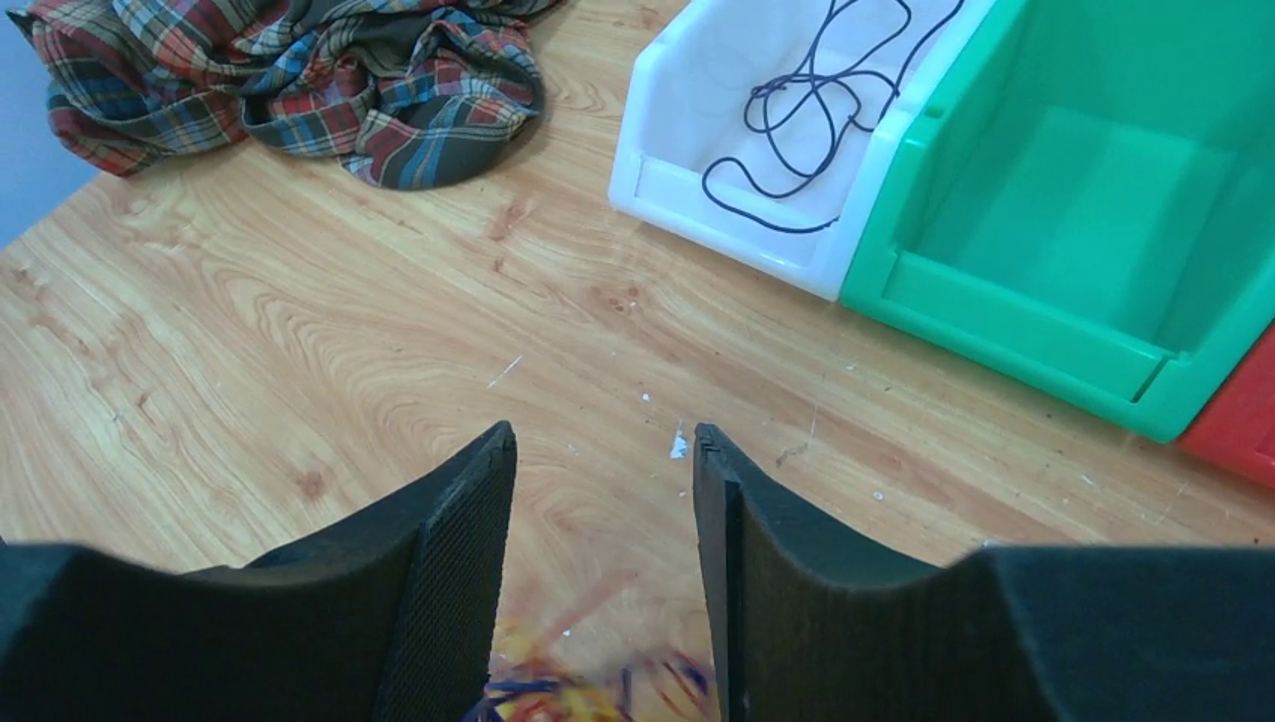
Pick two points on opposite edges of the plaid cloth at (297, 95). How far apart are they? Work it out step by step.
Physical size ~ 30.7 cm
Endpoints: (48, 95), (545, 95)
Size in the image = 545 - 48 = 497 px
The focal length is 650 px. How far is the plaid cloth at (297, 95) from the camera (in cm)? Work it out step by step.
Depth = focal length * physical size / size in the image = 650 * 30.7 / 497 = 40.2 cm
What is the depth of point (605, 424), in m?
0.288
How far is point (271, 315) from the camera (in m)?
0.362
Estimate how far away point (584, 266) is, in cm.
33.5
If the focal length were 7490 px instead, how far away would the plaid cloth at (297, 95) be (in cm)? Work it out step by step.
Depth = focal length * physical size / size in the image = 7490 * 30.7 / 497 = 462.7 cm
